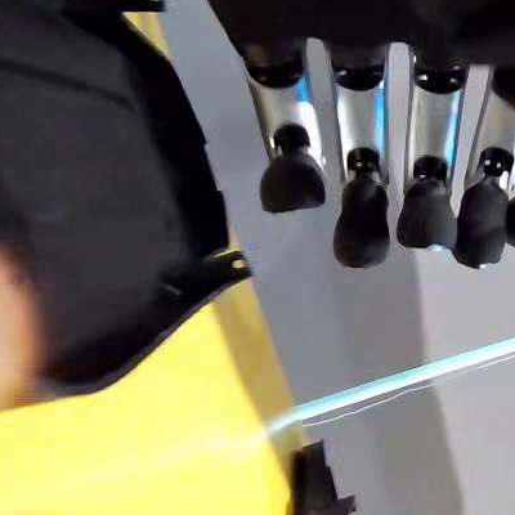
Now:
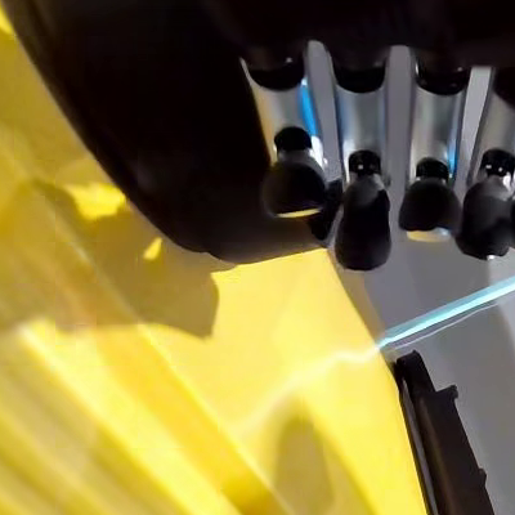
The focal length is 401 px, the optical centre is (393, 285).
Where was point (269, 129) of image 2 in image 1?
on the gripper
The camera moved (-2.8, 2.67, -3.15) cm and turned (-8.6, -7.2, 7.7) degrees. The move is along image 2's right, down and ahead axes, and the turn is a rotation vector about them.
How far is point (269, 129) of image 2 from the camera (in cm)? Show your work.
Match in image 1: it moves with the camera, so can't triangulate
Depth ≈ 10.2 cm
